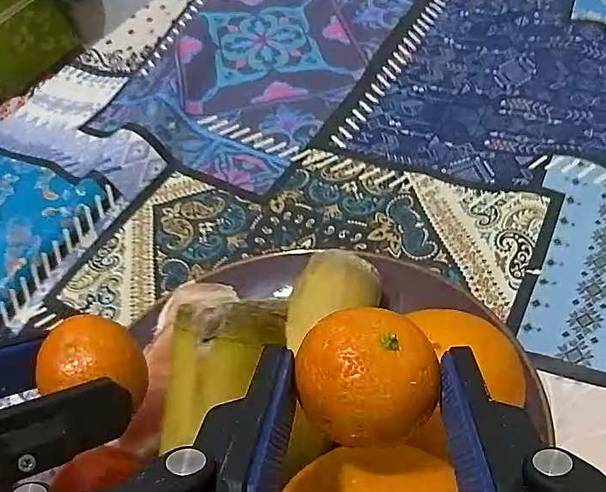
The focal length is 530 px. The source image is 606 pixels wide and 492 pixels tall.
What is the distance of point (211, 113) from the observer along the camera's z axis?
37.2 centimetres

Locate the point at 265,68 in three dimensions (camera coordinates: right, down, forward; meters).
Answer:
(-0.031, -0.137, 0.395)

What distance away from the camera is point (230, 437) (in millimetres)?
88

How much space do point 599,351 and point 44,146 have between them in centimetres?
40.3

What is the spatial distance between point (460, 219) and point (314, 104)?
0.150 m

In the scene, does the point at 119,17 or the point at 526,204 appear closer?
the point at 526,204

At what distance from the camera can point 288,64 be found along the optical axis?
0.396m

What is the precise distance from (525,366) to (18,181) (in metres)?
0.355

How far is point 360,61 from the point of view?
1.277 feet

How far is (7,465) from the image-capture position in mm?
100

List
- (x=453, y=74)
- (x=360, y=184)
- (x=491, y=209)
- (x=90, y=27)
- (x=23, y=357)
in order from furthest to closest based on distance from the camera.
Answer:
(x=90, y=27) > (x=453, y=74) > (x=360, y=184) > (x=491, y=209) > (x=23, y=357)

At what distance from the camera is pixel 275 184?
0.328m

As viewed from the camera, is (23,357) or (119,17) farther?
(119,17)

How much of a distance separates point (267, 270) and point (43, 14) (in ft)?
4.806

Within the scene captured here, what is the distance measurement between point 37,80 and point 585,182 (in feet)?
4.914

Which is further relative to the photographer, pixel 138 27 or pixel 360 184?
pixel 138 27

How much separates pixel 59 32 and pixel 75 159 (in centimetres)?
130.5

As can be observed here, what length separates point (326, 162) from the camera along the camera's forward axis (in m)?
0.331

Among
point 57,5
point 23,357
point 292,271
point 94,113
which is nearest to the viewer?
point 23,357

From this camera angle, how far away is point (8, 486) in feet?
0.319

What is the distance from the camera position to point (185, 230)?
0.310 metres

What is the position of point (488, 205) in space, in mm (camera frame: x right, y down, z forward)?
(100, -22, 275)

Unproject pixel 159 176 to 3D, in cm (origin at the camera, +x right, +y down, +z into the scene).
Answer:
(-9.6, -4.5, 34.0)
